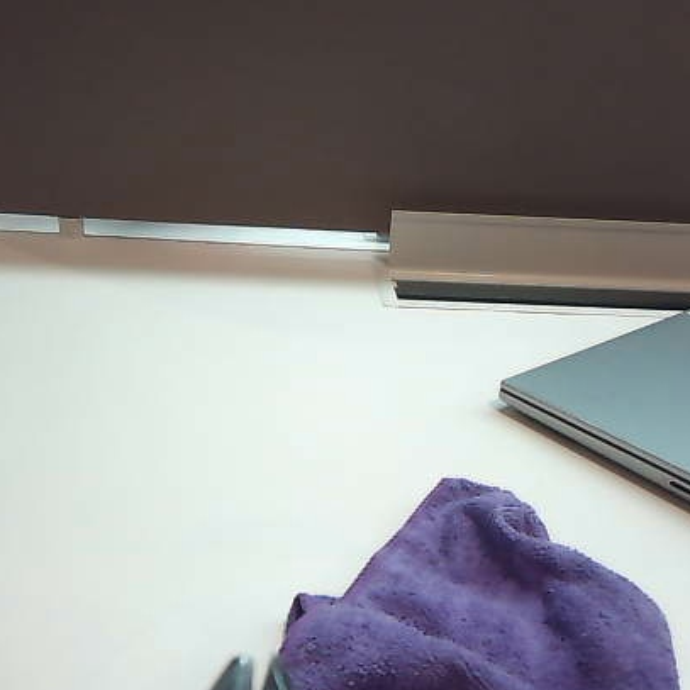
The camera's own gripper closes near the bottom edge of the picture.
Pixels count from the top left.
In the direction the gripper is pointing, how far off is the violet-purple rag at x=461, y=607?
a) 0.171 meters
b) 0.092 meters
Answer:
a
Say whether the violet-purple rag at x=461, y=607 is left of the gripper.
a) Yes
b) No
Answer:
b
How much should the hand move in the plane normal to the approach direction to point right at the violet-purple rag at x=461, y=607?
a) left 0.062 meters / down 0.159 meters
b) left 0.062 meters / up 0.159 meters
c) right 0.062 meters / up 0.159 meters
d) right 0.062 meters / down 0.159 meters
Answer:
d
